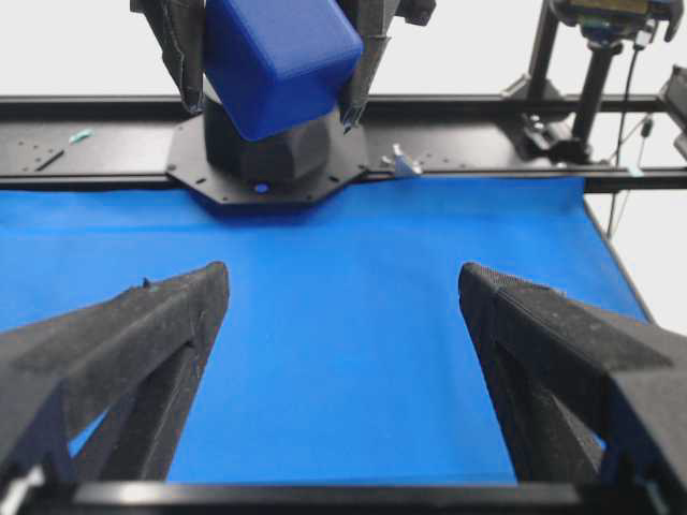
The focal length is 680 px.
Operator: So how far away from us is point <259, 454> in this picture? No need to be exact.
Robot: roughly 46 centimeters
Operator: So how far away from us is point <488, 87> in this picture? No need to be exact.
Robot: roughly 93 centimeters
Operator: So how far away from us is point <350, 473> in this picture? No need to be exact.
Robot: roughly 45 centimeters
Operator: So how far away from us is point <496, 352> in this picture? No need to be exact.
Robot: roughly 14 centimeters
